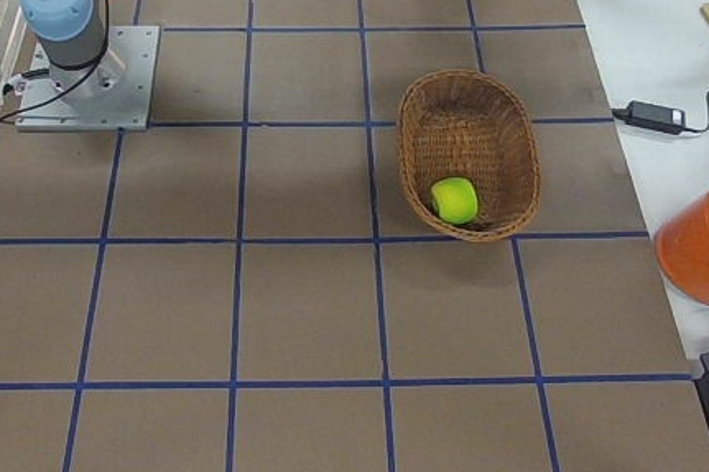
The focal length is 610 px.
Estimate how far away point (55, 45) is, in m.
1.06
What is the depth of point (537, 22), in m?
1.30
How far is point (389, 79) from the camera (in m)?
1.23
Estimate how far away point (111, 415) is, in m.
0.93
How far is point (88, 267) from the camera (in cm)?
104.0
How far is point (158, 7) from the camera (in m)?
1.33
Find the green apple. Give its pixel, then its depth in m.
(454, 199), 0.998 m
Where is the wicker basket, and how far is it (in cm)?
(468, 138), 114.1 cm
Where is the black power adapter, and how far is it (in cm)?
(660, 117), 125.0 cm
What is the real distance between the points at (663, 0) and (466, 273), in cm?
90.9
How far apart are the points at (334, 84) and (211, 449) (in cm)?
69.3
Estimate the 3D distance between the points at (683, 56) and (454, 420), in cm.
97.8
